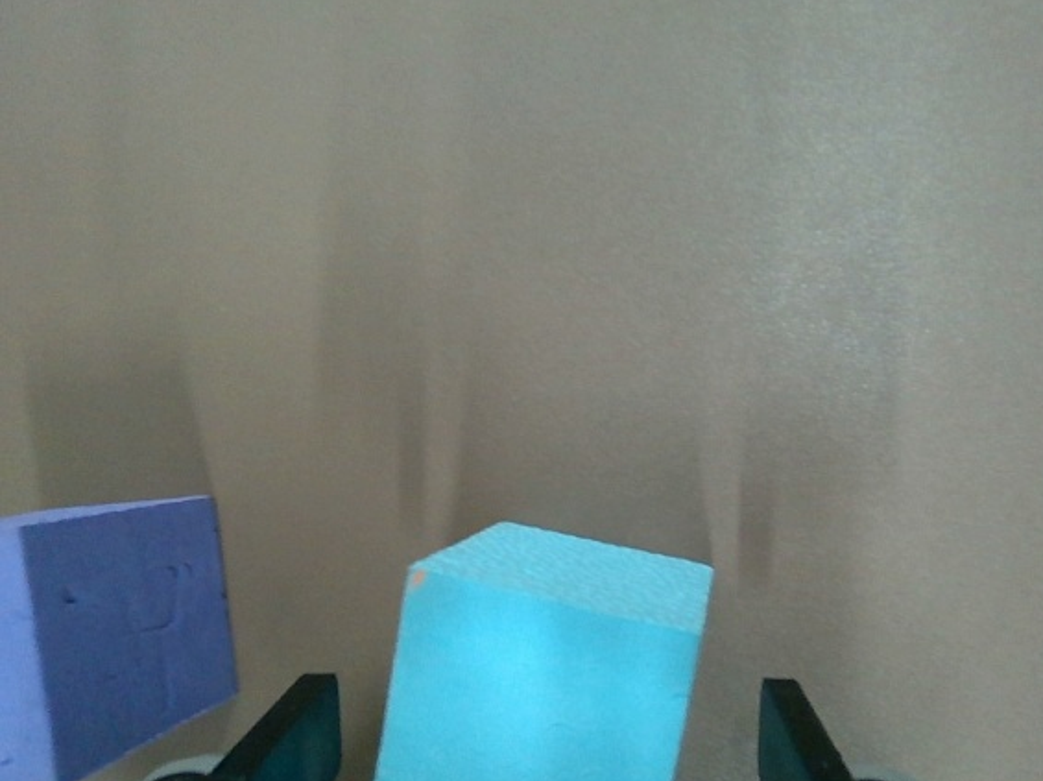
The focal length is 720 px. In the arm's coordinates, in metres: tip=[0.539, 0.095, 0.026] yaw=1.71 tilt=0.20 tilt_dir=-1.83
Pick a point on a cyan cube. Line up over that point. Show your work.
Cyan cube: at (536, 722)
Where the gripper would land: (551, 714)
Offset right in the image ≈ 0.004 m
Offset up in the image ≈ 0.009 m
Image right, in the arm's axes = (cos(yaw), sin(yaw)) = (cos(1.71), sin(1.71)) = (-0.139, 0.990)
Image up, in the arm's axes = (-sin(yaw), cos(yaw)) = (-0.990, -0.139)
Move = offset right * image right + offset up * image up = 0.004 * (-0.139, 0.990) + 0.009 * (-0.990, -0.139) = (-0.009, 0.003) m
Target = tip + move = (0.539, 0.095) + (-0.009, 0.003) = (0.530, 0.098) m
Distance to move = sqrt((-0.009)^2 + 0.003^2) = 0.009 m
Lined up before the move (within 0.02 m)? 0.009 < 0.02, so yes
